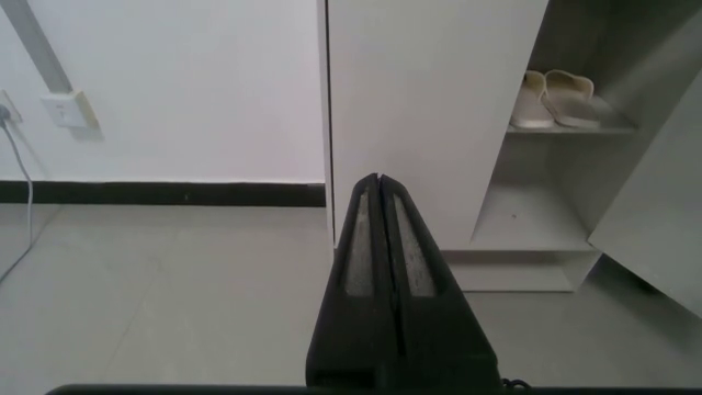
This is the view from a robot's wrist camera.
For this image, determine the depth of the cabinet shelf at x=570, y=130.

49.6 cm.

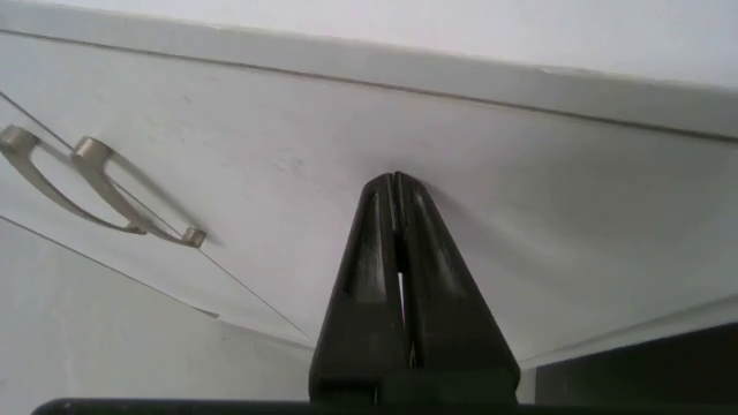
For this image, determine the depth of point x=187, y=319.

90.7 cm.

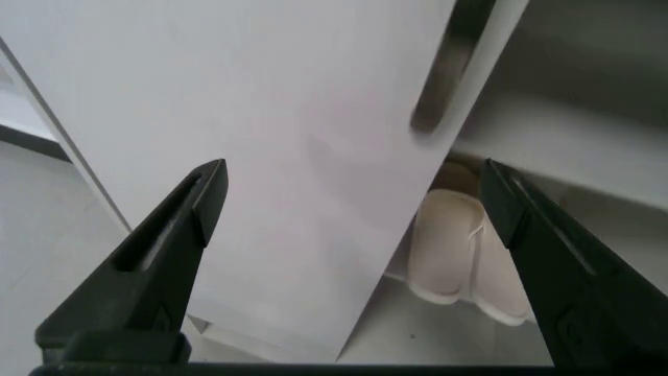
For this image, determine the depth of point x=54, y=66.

30.8 cm.

